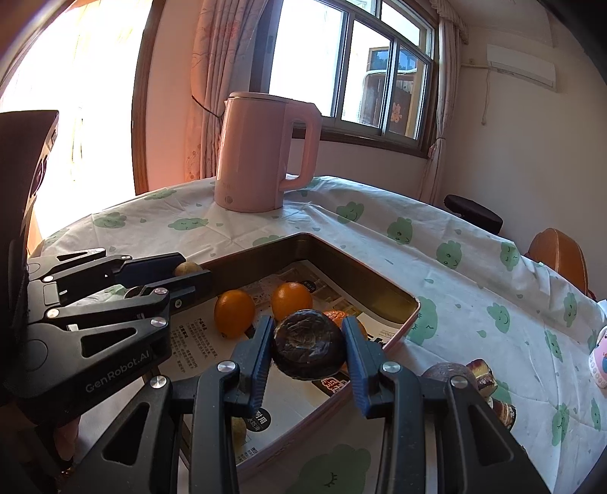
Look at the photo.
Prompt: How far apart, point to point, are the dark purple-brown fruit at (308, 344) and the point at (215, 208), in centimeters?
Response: 36.8 centimeters

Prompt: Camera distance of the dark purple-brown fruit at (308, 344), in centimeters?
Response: 10.2 centimeters

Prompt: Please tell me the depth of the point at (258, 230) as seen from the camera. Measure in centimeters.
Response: 34.7 centimeters

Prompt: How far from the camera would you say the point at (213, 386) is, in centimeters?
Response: 6.6 centimeters

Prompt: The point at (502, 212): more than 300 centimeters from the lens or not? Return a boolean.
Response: false

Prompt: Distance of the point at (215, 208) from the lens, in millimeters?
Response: 400 millimeters

